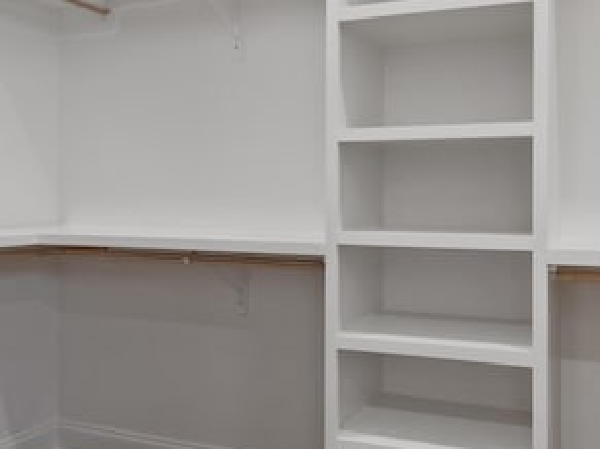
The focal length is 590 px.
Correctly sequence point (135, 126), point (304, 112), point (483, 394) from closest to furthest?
point (483, 394)
point (304, 112)
point (135, 126)

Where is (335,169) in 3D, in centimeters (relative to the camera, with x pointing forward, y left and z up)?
(169, -11, 16)

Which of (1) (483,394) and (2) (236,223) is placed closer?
(1) (483,394)

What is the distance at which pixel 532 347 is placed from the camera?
141cm

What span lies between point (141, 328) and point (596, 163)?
6.22ft

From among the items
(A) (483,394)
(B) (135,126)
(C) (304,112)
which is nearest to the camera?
(A) (483,394)

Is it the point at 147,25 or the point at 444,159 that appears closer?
the point at 444,159

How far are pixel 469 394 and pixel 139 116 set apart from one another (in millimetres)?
1707

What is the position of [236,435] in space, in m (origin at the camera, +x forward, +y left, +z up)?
(2.36, 0.22, -0.80)

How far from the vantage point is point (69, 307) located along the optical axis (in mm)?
2805

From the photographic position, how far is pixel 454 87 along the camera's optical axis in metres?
1.85

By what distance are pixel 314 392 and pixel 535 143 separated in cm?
125

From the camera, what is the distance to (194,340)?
246 centimetres

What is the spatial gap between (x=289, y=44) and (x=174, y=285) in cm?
106

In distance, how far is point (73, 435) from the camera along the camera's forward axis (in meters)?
2.80

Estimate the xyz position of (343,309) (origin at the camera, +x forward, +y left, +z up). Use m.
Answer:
(1.72, -0.14, -0.25)

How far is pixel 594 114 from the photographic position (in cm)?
163

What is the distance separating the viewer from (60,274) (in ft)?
9.23

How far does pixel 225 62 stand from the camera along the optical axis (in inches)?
91.9

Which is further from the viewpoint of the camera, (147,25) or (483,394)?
(147,25)

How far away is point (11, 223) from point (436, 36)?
6.17 feet

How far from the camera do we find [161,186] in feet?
8.29

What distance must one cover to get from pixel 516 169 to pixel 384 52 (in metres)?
0.61
